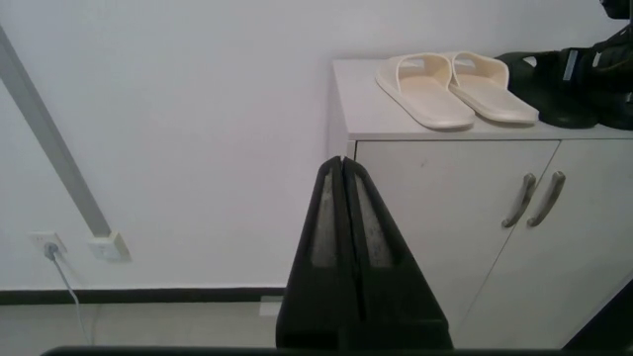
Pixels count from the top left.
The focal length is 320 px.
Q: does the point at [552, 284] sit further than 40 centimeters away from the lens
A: yes
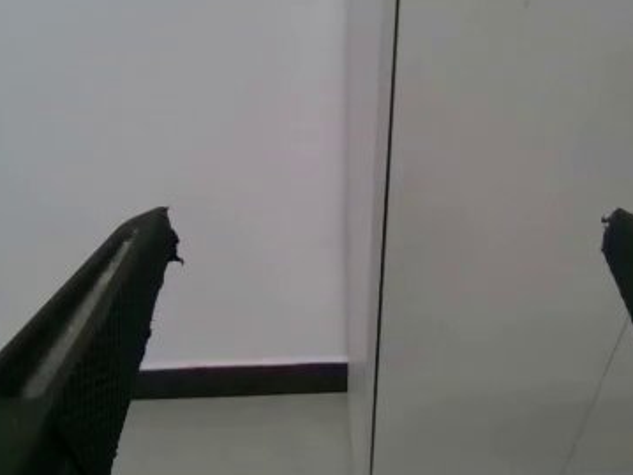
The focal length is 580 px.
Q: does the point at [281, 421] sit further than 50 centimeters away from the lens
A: yes
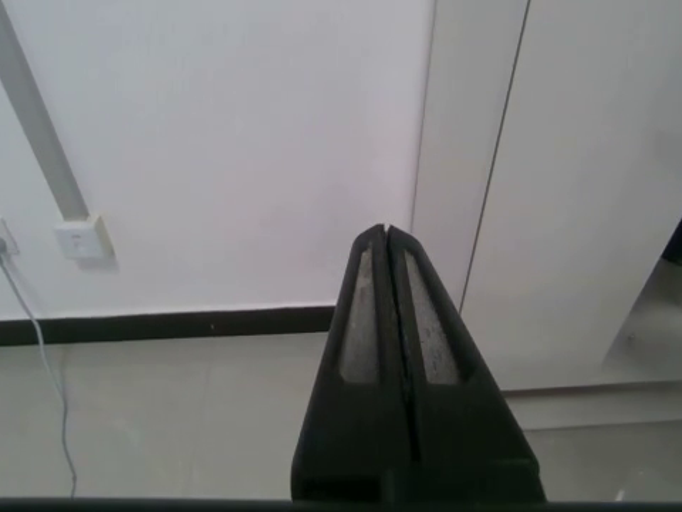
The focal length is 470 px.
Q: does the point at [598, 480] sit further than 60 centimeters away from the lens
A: yes
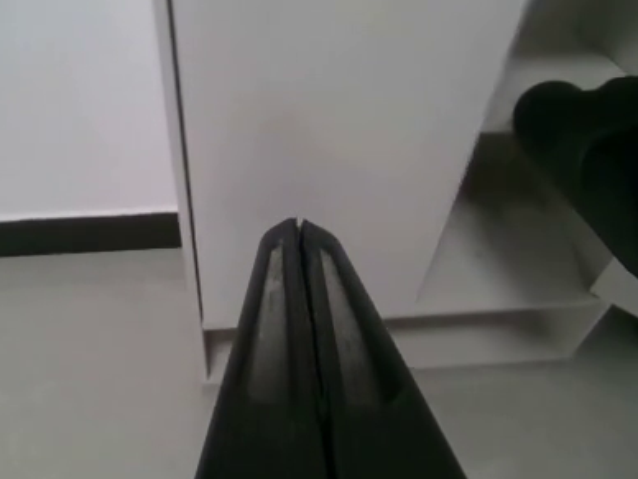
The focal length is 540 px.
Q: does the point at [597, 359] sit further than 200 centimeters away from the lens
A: no
